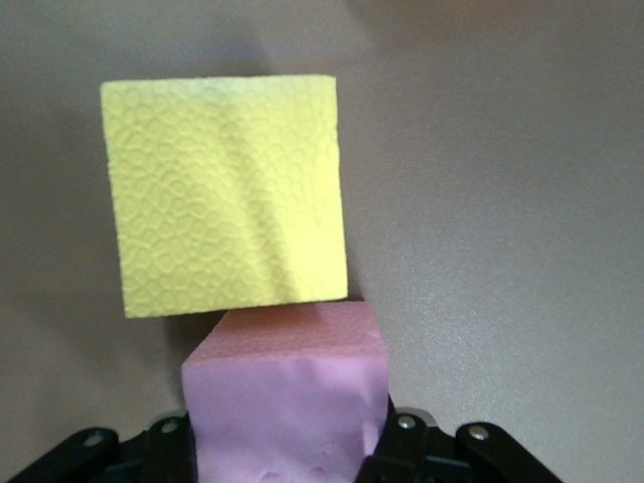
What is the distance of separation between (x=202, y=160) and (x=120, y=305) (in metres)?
0.099

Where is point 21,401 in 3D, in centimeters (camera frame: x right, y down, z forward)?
(-13.2, 6.9, 16.8)

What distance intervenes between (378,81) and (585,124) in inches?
3.65

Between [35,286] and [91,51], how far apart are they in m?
0.100

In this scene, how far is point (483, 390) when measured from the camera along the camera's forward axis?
178 mm

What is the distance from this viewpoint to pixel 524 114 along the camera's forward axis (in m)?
0.167

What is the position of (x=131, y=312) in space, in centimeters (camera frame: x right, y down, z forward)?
(-5.1, 1.8, 10.2)

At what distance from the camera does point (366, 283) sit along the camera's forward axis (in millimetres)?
171

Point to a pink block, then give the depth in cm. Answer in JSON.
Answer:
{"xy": [287, 397], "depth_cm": 11.1}

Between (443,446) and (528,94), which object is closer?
(443,446)

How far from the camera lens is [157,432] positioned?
11.0 cm

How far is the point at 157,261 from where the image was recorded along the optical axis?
3.98 inches

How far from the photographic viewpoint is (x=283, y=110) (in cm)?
10.0

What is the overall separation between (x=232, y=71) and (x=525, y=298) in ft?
0.528

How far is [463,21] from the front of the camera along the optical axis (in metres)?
0.162

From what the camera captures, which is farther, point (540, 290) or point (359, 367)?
point (540, 290)

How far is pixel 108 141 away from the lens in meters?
0.098
